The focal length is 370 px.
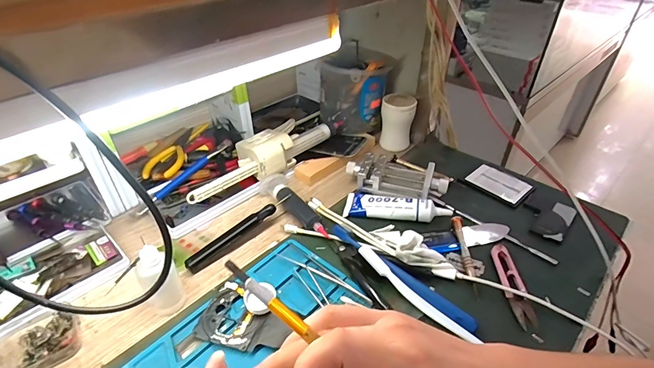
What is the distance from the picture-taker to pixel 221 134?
58.6 centimetres

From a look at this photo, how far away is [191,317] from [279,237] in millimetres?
138

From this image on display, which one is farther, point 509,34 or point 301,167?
point 509,34

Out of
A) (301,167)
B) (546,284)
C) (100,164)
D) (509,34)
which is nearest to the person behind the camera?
(546,284)

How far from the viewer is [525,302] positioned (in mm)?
380

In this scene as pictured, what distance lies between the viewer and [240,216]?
500 mm

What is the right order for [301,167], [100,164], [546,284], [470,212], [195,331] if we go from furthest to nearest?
[301,167], [470,212], [100,164], [546,284], [195,331]

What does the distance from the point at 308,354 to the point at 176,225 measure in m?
0.328

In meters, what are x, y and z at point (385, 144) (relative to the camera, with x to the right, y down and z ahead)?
(0.100, -0.069, 0.634)

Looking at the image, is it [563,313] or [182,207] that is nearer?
[563,313]

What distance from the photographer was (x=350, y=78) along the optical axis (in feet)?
1.864

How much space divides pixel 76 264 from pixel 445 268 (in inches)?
16.65

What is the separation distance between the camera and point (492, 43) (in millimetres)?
1127

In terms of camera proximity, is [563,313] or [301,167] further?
[301,167]

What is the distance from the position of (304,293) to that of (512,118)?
0.961 m

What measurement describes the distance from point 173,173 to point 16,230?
21.3cm

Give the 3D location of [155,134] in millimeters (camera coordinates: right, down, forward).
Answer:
(-274, -80, 589)

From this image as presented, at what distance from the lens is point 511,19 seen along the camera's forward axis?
110.1cm

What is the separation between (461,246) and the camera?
0.442 m

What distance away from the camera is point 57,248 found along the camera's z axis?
1.489 feet

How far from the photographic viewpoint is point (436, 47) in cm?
47.2

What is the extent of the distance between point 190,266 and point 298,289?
0.421 feet

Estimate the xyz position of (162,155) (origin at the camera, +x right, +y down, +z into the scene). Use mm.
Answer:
(-247, -43, 554)
